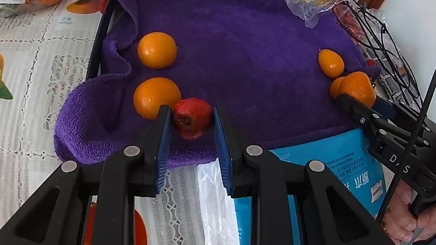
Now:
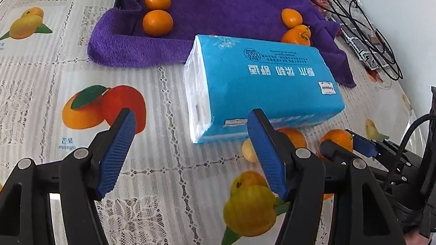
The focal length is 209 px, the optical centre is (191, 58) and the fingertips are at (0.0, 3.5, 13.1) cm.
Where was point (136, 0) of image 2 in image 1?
[125, 50]
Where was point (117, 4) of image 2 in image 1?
[94, 60]
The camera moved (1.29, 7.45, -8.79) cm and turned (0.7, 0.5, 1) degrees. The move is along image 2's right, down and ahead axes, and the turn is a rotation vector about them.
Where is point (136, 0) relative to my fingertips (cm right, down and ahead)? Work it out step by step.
Same point in image 1: (125, 50)
Lens distortion: small
With the camera's turn undone = (125, 50) rotated by (-0.7, -0.5, -1) degrees = (123, 54)
Shift in y = 54 - 0 = 54 px
Pixels from centre = 54 - 58 = -4 px
Depth = (focal length * move down - pixels from centre * move ahead) / shift = (209 * 7.45 - (-4) * (-8.79)) / 54 = (1557.05 - 35.16) / 54 = 1521.89 / 54 = 28.2 cm
Right of the camera: about -7.9 cm
Down from the camera: about -8.3 cm
Offset = (right, down, depth) - fingertips = (-7.9, -8.3, 28.2) - (0.0, 3.5, 13.1) = (-7.9, -11.8, 15.1) cm
Would the fingertips close on that exact spot? no
